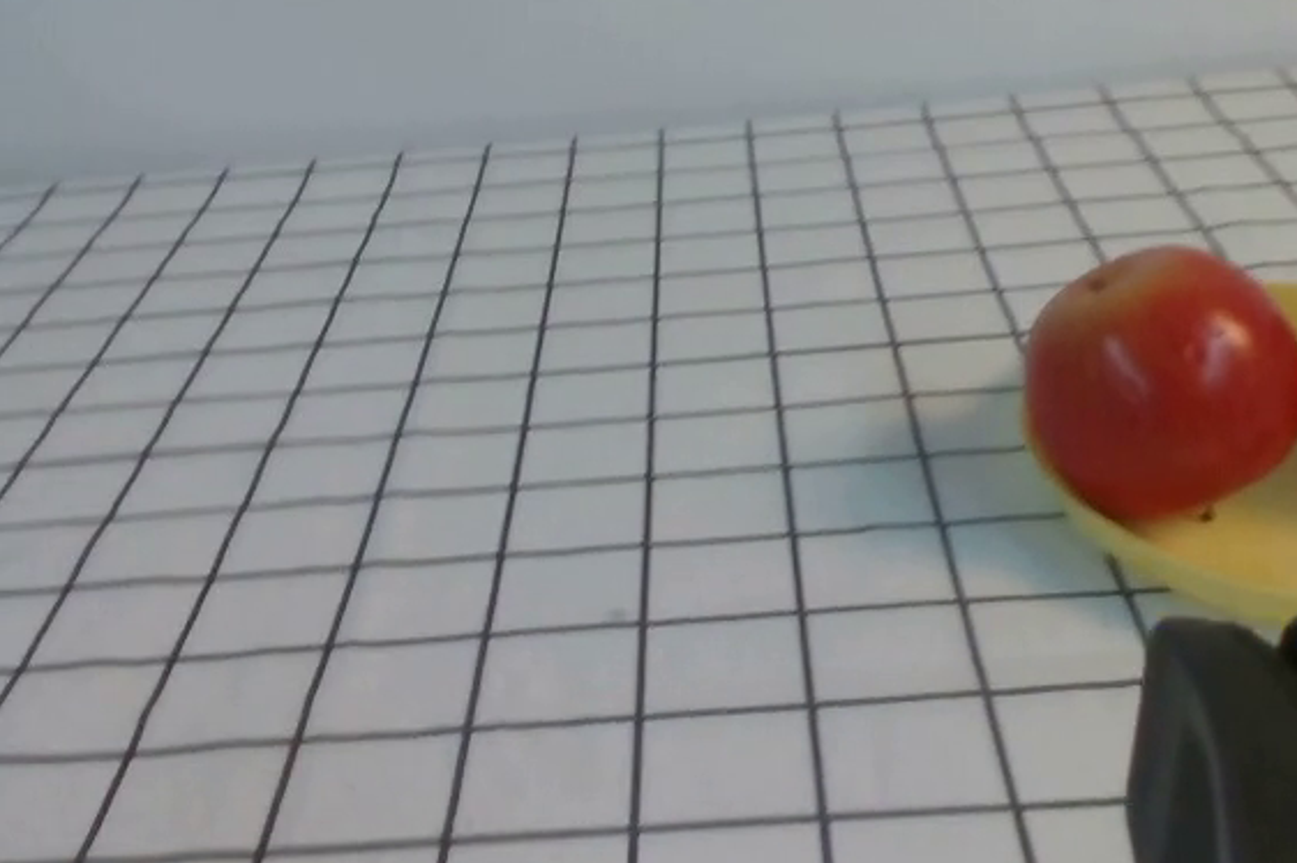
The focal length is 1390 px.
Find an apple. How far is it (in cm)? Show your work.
Location: (1166, 363)
Edges: (1041, 447), (1282, 316)
Span in the image = √((1282 - 1041)² + (447 - 316)²) = 274 px
Physical span ≈ 7.7 cm
Depth = focal length × physical span / span in the image = 1390 × 7.7 / 274 = 39.1 cm
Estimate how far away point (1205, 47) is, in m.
0.76
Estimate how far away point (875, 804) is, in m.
0.35
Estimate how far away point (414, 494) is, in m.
0.49
